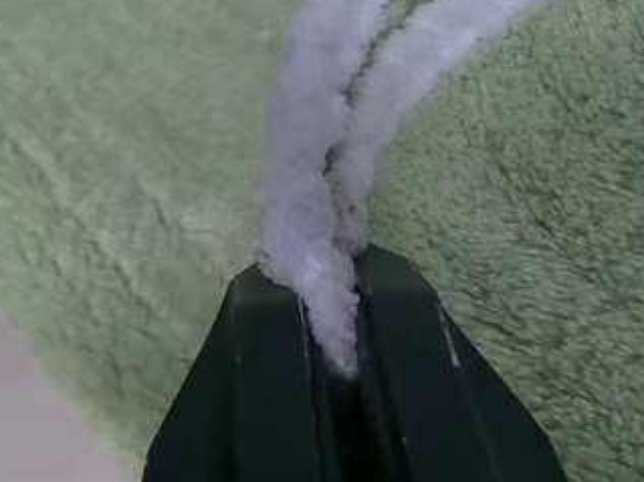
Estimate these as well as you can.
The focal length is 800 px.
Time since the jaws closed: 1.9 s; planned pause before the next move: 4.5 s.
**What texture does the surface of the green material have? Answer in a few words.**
fuzzy, with short pile

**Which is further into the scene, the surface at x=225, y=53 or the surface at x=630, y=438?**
the surface at x=225, y=53

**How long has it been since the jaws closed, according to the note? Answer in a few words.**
1.9 s

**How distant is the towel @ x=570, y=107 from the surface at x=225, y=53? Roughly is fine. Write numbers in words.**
forty-nine millimetres

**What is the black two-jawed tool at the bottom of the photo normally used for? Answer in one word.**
Gripping

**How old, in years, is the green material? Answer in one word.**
Unknown

